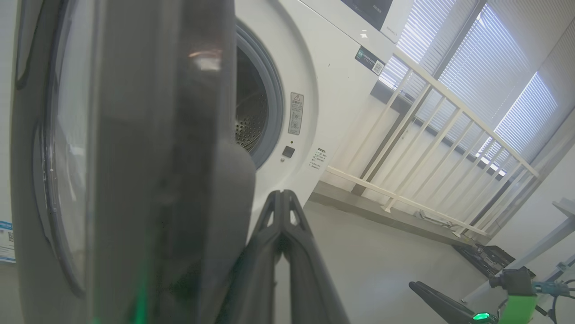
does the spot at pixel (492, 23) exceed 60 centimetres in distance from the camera Yes.
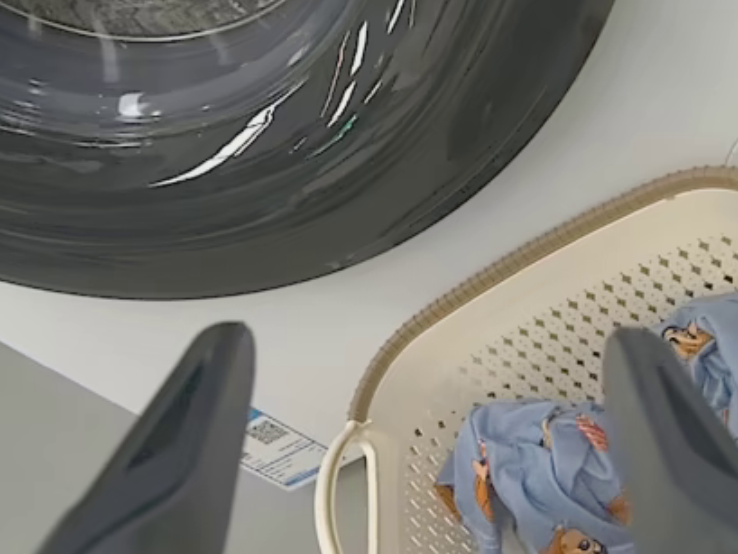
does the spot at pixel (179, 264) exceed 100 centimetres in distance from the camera No.
